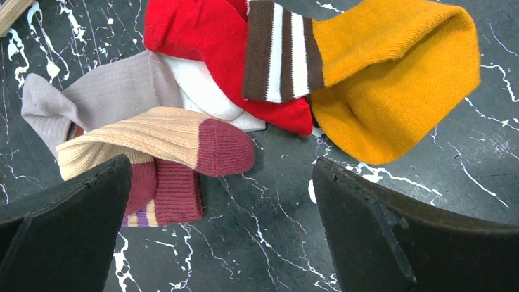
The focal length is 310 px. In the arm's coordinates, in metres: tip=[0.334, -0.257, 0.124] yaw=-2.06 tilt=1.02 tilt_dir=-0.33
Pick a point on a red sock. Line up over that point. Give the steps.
Red sock: pixel (200, 17)
Where the gripper would land: (245, 162)
Error right in the image ≈ -0.029 m
Error up in the image ≈ 0.101 m
Image right, in the arm's axes = (cos(yaw), sin(yaw)) = (cos(-2.06), sin(-2.06)) = (-0.470, -0.883)
Image up, in the arm's axes = (-sin(yaw), cos(yaw)) = (0.883, -0.470)
Move = error right × image right + error up × image up = -0.029 × (-0.470, -0.883) + 0.101 × (0.883, -0.470) = (0.103, -0.022) m
Target = tip + move = (0.334, -0.257) + (0.103, -0.022) = (0.437, -0.279) m
Length of the move = √(0.103² + (-0.022)²) = 0.105 m
Already lined up (within 0.02 m)? 0.105 ≥ 0.02, so no
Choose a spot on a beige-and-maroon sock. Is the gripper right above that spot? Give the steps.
Beige-and-maroon sock: pixel (165, 141)
Where the gripper would land: (245, 162)
Error right in the image ≈ -0.049 m
Error up in the image ≈ 0.014 m
Image right, in the arm's axes = (cos(yaw), sin(yaw)) = (cos(-2.06), sin(-2.06)) = (-0.470, -0.883)
Image up, in the arm's axes = (-sin(yaw), cos(yaw)) = (0.883, -0.470)
Move = error right × image right + error up × image up = -0.049 × (-0.470, -0.883) + 0.014 × (0.883, -0.470) = (0.035, 0.037) m
Target = tip + move = (0.334, -0.257) + (0.035, 0.037) = (0.369, -0.220) m
Length of the move = √(0.035² + 0.037²) = 0.051 m
Lined up (within 0.02 m)? 0.051 ≥ 0.02, so no
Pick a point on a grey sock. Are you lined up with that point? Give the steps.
Grey sock: pixel (109, 91)
Where the gripper would land: (245, 162)
Error right in the image ≈ -0.133 m
Error up in the image ≈ 0.065 m
Image right, in the arm's axes = (cos(yaw), sin(yaw)) = (cos(-2.06), sin(-2.06)) = (-0.470, -0.883)
Image up, in the arm's axes = (-sin(yaw), cos(yaw)) = (0.883, -0.470)
Move = error right × image right + error up × image up = -0.133 × (-0.470, -0.883) + 0.065 × (0.883, -0.470) = (0.120, 0.087) m
Target = tip + move = (0.334, -0.257) + (0.120, 0.087) = (0.454, -0.170) m
Length of the move = √(0.120² + 0.087²) = 0.148 m
Lined up (within 0.02 m)? 0.148 ≥ 0.02, so no
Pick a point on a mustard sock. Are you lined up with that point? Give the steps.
Mustard sock: pixel (397, 74)
Where the gripper would land: (245, 162)
Error right in the image ≈ 0.102 m
Error up in the image ≈ 0.058 m
Image right, in the arm's axes = (cos(yaw), sin(yaw)) = (cos(-2.06), sin(-2.06)) = (-0.470, -0.883)
Image up, in the arm's axes = (-sin(yaw), cos(yaw)) = (0.883, -0.470)
Move = error right × image right + error up × image up = 0.102 × (-0.470, -0.883) + 0.058 × (0.883, -0.470) = (0.003, -0.117) m
Target = tip + move = (0.334, -0.257) + (0.003, -0.117) = (0.337, -0.374) m
Length of the move = √(0.003² + (-0.117)²) = 0.117 m
Lined up (within 0.02 m)? 0.117 ≥ 0.02, so no
